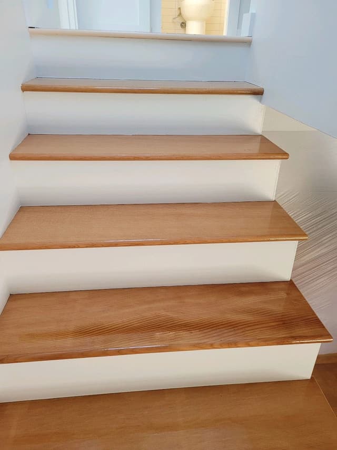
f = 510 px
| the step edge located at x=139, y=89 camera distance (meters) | 1.88 |
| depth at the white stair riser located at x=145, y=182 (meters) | 1.82 |
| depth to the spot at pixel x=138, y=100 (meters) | 1.93 |
